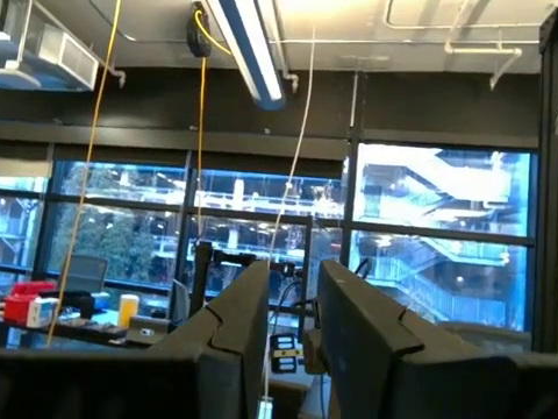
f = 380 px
**The spot at pixel x=21, y=213 is how far from the camera, in metres?**
about 3.99 meters

**The spot at pixel x=337, y=204 is how far from the camera, in metres?**
about 3.57 meters

**The spot at pixel x=102, y=158 is how far from the camera, in metres?**
about 3.94 meters

**The spot at pixel x=18, y=100 is how far from the camera, in metres?**
about 4.05 meters

**The spot at pixel x=417, y=224 is how far from the camera, in metres?**
about 3.50 meters

**The spot at pixel x=227, y=161 is how far from the camera, in metres?**
about 3.74 meters

**What is the true 3D distance from the spot at pixel x=18, y=100 to the spot at pixel x=102, y=158, in metres?**
about 1.24 meters

